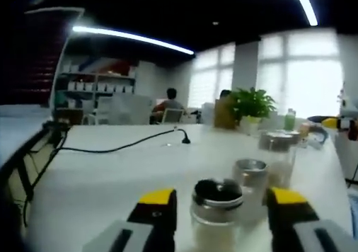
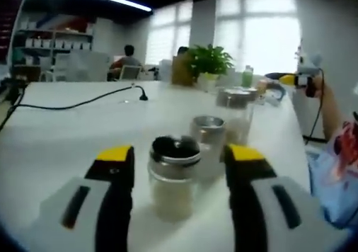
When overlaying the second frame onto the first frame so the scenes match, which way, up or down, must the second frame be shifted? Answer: down
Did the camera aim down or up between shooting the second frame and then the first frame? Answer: up
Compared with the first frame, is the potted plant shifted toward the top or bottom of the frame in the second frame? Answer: top
